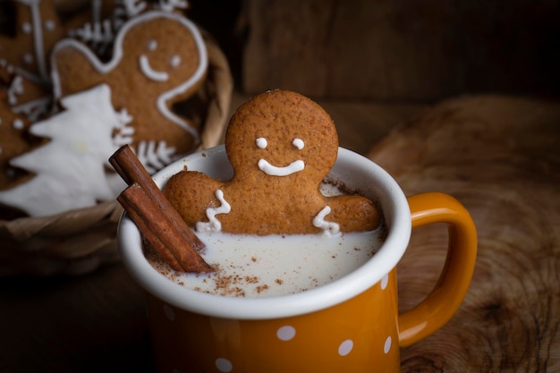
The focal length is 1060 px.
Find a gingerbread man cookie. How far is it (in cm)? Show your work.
Pixel: (273, 174)
Edge pixels: (164, 190), (332, 165)
Span in the image = √((332 - 164)² + (190 - 165)²) = 170 px
True span ≈ 5.3 cm
Distance = focal length × true span / span in the image = 1060 × 5.3 / 170 = 33.0 cm
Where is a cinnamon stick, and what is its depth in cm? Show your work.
Pixel: (156, 216)
Edge pixels: (114, 153), (195, 271)
Span in the image = √((195 - 114)² + (271 - 153)²) = 143 px
True span ≈ 4.3 cm
Distance = focal length × true span / span in the image = 1060 × 4.3 / 143 = 31.9 cm
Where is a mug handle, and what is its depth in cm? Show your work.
Pixel: (450, 271)
Edge pixels: (430, 334), (452, 198)
Span in the image = √((452 - 430)² + (334 - 198)²) = 138 px
True span ≈ 4.5 cm
Distance = focal length × true span / span in the image = 1060 × 4.5 / 138 = 34.6 cm
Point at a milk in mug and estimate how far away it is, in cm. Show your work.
Pixel: (274, 262)
Edge pixels: (159, 271), (379, 246)
Span in the image = √((379 - 159)² + (271 - 246)²) = 221 px
True span ≈ 6.8 cm
Distance = focal length × true span / span in the image = 1060 × 6.8 / 221 = 32.6 cm
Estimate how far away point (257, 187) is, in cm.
33.3
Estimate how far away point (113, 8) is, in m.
0.498
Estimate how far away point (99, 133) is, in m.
0.443
